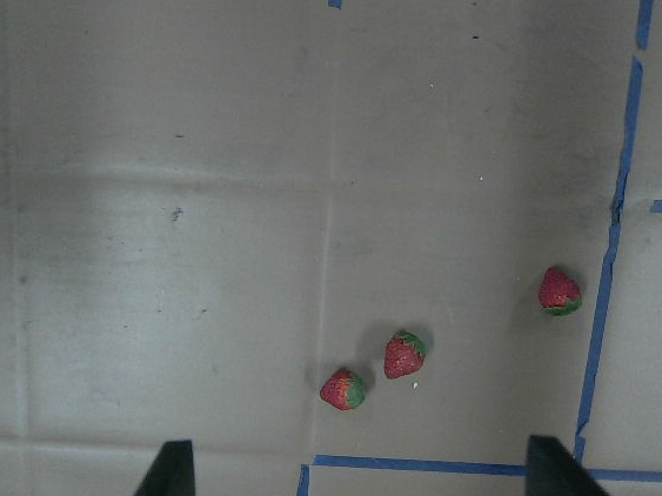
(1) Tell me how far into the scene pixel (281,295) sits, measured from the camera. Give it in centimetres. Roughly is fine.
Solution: I'd estimate 45 cm.
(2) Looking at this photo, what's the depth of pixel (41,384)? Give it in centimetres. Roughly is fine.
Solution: About 46 cm.
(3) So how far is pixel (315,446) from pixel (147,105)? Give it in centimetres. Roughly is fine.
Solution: About 32 cm.
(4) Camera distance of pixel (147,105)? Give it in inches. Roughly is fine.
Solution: About 17 in.
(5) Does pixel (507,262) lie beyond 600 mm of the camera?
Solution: no
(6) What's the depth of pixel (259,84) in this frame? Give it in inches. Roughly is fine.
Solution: Approximately 17 in.
